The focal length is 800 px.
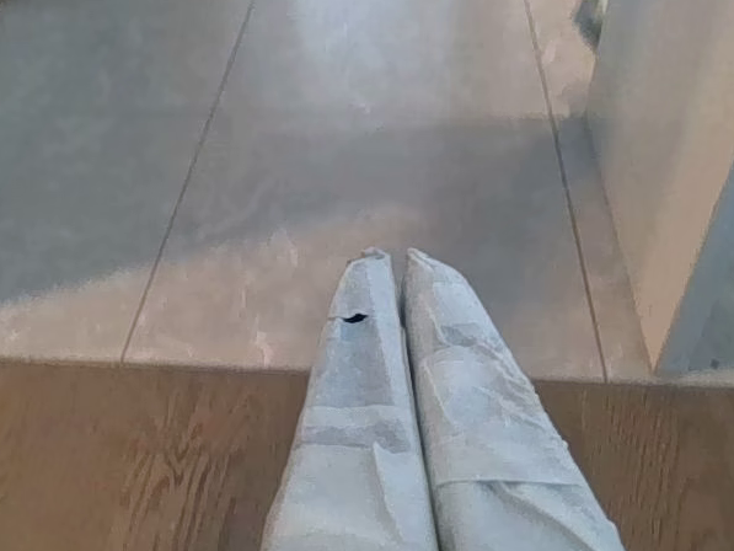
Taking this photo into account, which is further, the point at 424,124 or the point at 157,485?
the point at 424,124

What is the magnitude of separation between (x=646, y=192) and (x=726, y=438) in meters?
0.335

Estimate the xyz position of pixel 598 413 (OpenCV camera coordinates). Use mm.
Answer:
(271, 165, 959)

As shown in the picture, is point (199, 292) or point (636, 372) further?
point (199, 292)

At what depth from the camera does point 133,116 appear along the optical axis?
1469 mm

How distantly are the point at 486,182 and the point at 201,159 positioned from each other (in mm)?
478

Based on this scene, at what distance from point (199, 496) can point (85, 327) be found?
0.324m

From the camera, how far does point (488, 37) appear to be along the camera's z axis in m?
1.698

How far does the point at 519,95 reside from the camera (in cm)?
152.3

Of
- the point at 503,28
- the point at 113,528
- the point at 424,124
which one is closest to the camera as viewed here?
the point at 113,528

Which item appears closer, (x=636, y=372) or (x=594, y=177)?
(x=636, y=372)

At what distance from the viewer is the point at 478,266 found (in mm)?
1161

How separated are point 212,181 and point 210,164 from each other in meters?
0.051

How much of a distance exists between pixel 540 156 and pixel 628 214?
0.250 metres

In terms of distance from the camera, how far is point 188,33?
1.722m

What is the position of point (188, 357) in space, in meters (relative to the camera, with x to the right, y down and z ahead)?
(-0.233, 0.107, 1.021)

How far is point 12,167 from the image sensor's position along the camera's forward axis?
134.3 cm

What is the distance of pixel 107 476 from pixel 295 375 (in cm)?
25.0

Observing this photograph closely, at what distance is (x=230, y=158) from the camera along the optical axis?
1.363 metres

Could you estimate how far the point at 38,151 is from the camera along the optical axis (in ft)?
4.537

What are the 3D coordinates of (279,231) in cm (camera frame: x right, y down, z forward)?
(-13.6, -6.4, 121.8)

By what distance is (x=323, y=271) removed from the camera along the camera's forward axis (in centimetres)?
114.9

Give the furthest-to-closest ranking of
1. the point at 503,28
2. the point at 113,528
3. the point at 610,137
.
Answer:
the point at 503,28, the point at 610,137, the point at 113,528
